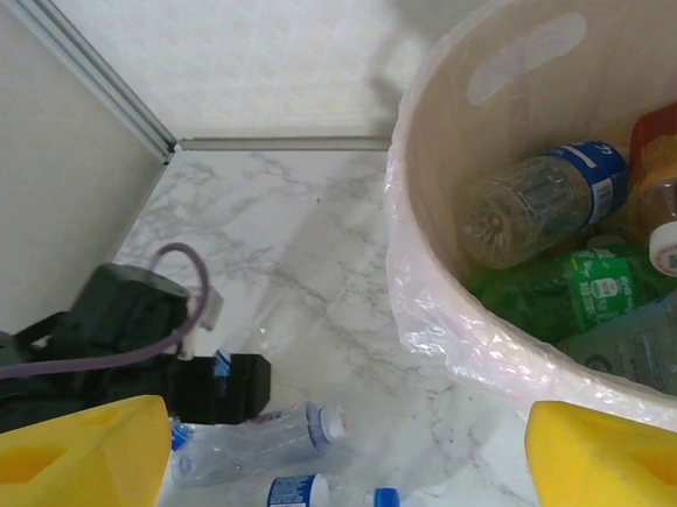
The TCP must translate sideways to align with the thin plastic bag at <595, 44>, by 16.2 centimetres right.
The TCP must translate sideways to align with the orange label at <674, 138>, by 20.9 centimetres right.
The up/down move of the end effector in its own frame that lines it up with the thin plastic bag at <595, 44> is 6.8 centimetres up.
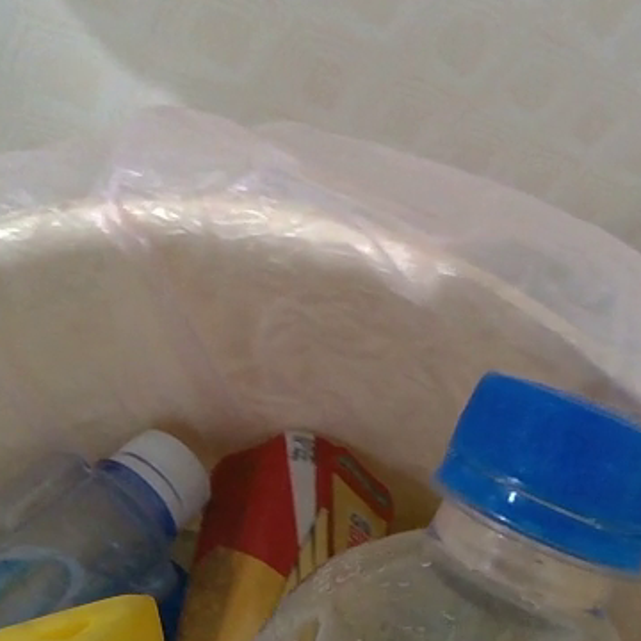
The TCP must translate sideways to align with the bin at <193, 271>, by 4.9 centimetres left.
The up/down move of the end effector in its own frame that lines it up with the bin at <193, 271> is 2.5 centimetres up.
